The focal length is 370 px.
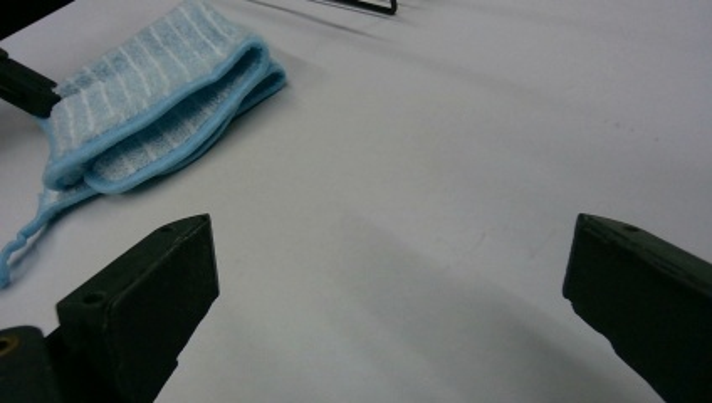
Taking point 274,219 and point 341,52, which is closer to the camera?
point 274,219

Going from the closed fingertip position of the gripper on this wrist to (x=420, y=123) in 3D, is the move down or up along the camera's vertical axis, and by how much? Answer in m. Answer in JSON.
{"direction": "up", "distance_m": 0.047}

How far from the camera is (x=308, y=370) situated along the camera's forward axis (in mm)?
131

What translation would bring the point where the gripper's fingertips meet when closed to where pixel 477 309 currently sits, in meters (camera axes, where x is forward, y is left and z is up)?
(0.015, -0.034, -0.032)

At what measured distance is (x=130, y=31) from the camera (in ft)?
1.23

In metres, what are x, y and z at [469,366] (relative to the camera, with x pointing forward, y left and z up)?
(0.118, -0.037, -0.054)

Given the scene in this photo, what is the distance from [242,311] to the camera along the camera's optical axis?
151mm

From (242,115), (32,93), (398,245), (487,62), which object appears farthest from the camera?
(32,93)

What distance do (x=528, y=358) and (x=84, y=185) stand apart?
24.1 cm

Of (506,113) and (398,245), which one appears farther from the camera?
(506,113)

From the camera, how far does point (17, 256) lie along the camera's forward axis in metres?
0.21

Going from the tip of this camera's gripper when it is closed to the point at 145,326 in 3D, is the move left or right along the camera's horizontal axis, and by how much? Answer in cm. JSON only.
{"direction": "left", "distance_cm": 4.6}

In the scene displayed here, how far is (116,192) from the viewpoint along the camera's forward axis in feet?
0.67

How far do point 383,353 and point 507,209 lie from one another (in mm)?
75

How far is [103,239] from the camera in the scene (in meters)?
0.20

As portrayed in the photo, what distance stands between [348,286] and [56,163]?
0.599 ft

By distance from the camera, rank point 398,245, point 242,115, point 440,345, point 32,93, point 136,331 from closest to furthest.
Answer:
point 136,331 → point 440,345 → point 398,245 → point 242,115 → point 32,93

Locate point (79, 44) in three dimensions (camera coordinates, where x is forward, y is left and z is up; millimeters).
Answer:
(387, 295, 168)

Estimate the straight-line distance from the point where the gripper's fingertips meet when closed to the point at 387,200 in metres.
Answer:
0.05

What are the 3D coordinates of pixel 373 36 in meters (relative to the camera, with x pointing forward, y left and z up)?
(0.249, -0.012, 0.113)

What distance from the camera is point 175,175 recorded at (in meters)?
0.22

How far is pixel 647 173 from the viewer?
141 mm

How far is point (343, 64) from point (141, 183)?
0.15 metres

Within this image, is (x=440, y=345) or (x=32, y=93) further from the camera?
(x=32, y=93)

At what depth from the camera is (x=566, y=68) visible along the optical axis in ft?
0.61

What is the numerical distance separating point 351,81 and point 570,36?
0.12 metres

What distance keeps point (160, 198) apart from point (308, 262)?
10.7cm
